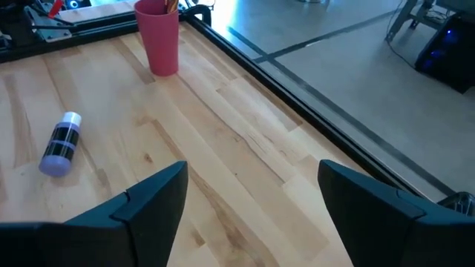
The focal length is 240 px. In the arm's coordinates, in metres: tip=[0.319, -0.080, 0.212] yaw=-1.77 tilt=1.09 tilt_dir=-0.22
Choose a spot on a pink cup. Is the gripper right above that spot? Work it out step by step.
Pink cup: at (157, 22)
Going straight down, the gripper lands: below the image
Gap right in the image: about -0.143 m
Gap up in the image: about 0.353 m
Image right, in the arm's axes = (cos(yaw), sin(yaw)) = (cos(-1.77), sin(-1.77)) = (-0.198, -0.980)
Image up, in the arm's axes = (-sin(yaw), cos(yaw)) = (0.980, -0.198)
Move = gap right * image right + gap up * image up = -0.143 * (-0.198, -0.980) + 0.353 * (0.980, -0.198) = (0.374, 0.070) m
Target = tip + move = (0.319, -0.080) + (0.374, 0.070) = (0.693, -0.010) m
Distance to move = sqrt(0.374^2 + 0.070^2) = 0.380 m
Lined up (within 0.02 m)? 0.380 >= 0.02, so no
